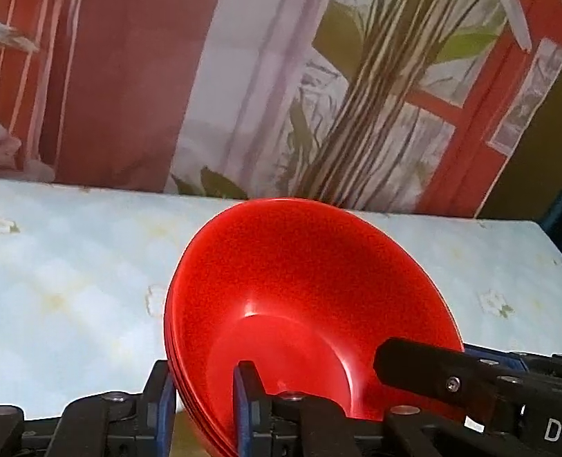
Estimate how far from the lens the point at (269,280) is.
Answer:
0.215 meters.
Give the depth of the point at (213,177) relative to the camera.
Answer:
0.518 meters.
What's the camera's distance to the point at (554,176)?
Answer:
0.671 meters.
camera to the point at (245,418) distance pls
Answer:
0.106 meters.
